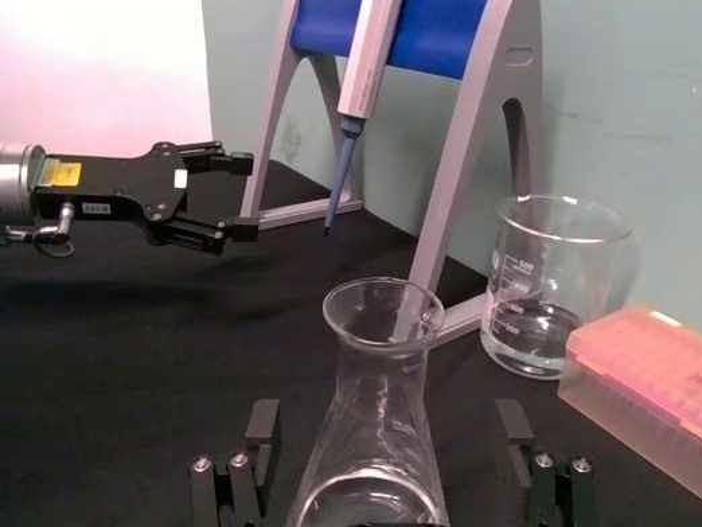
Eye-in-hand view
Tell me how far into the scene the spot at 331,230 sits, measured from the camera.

It's about 626 mm away.

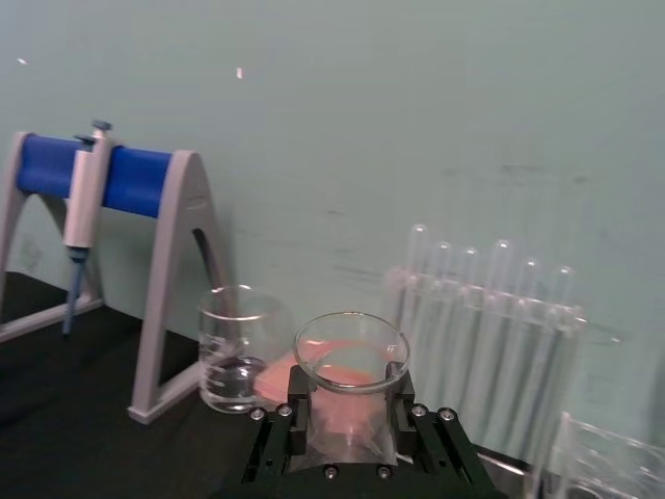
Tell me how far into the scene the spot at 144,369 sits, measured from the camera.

It's about 414 mm away.

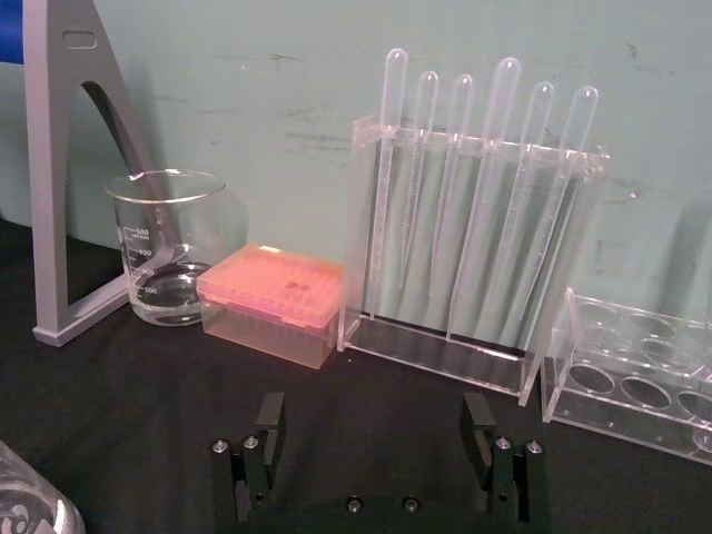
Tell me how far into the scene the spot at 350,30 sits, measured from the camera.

It's about 325 mm away.

